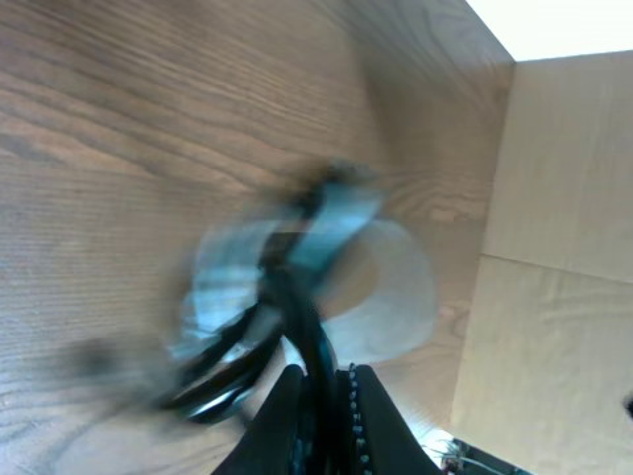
Operator: Estimate, in the real 3D scene, the distance from the point at (348, 37) to the point at (462, 176). (in centimetres)
Robot: About 39.0 centimetres
Operator: Estimate, in the real 3D scene, the distance from the point at (67, 337) to the point at (273, 155). (in centimetres)
Robot: About 23.5 centimetres
Operator: Estimate, in the real 3D scene, the distance from the point at (44, 211) to the point at (478, 304). (in centimetres)
Robot: About 84.1 centimetres
Operator: Is the point at (584, 48) at a shallower depth than the point at (478, 304)?
Robot: Yes
Operator: Find the depth of the point at (44, 211). (in centimetres)
Robot: About 28.5 centimetres
Operator: How much distance separates the camera from the point at (67, 337)? (in centimetres)
Robot: About 31.0 centimetres
